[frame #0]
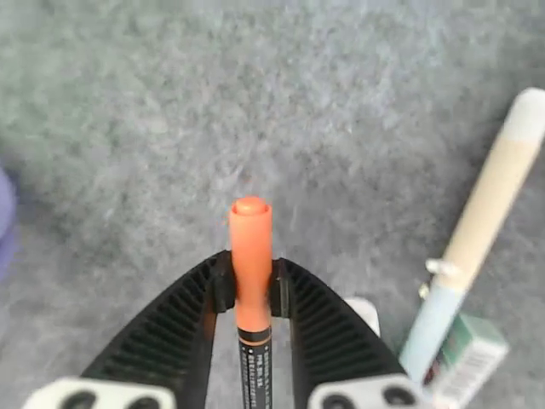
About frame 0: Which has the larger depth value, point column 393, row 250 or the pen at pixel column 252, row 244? point column 393, row 250
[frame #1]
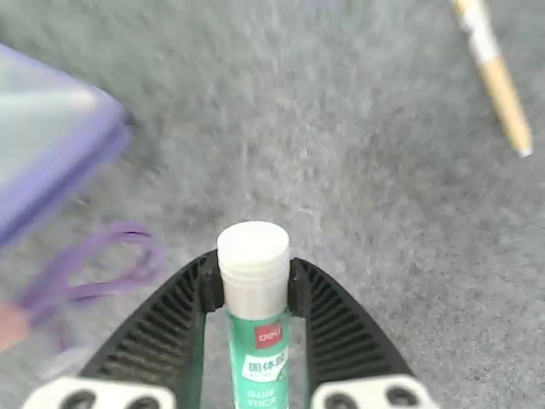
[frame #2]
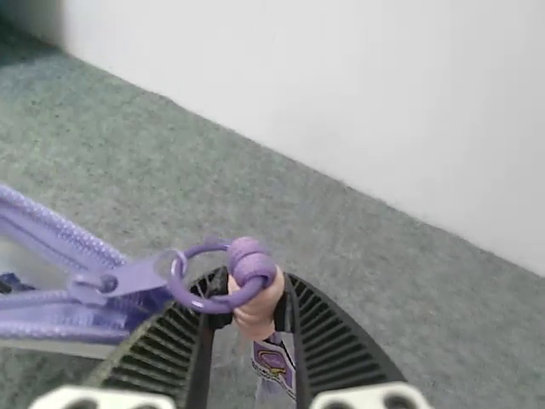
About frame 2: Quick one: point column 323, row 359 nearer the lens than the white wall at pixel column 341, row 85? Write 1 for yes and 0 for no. 1
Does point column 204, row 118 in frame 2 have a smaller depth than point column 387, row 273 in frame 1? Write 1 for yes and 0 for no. 0
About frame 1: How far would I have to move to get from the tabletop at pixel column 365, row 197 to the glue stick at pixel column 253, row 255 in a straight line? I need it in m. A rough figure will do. 0.17
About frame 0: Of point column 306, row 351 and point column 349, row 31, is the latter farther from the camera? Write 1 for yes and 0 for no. 1
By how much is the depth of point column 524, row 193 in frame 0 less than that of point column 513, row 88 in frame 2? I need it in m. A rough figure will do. 0.23
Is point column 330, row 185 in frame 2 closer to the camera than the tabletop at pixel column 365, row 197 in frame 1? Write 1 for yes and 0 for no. 0
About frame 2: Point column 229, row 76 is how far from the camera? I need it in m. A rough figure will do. 0.48
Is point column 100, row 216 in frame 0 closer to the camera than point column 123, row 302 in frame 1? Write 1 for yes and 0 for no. 1
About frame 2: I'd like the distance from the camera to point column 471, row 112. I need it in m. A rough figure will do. 0.40
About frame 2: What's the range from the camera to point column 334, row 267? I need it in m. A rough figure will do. 0.39
